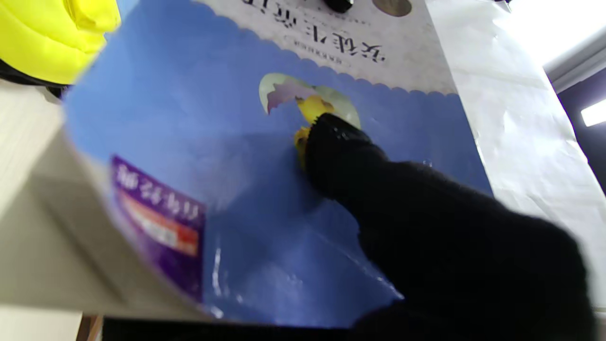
Input: Looking at this photo, is the spot at (x=547, y=206) farther from the camera than the spot at (x=496, y=29)?
Output: No
Input: Now find how far the spot at (x=547, y=206) is from the spot at (x=521, y=169). In m, please. Roughly is fine. Digits only.
Output: 0.10
Input: Need depth of the spot at (x=521, y=169) from the camera. In m, please. Roughly is fine. Digits only.
Output: 0.60
Input: Check whether the distance from the camera to the spot at (x=546, y=203) is below 1 m.
Output: Yes
Input: Could you estimate how far the spot at (x=547, y=156) is from the camera (m)? Roughly is fine. Digits only.
Output: 0.63
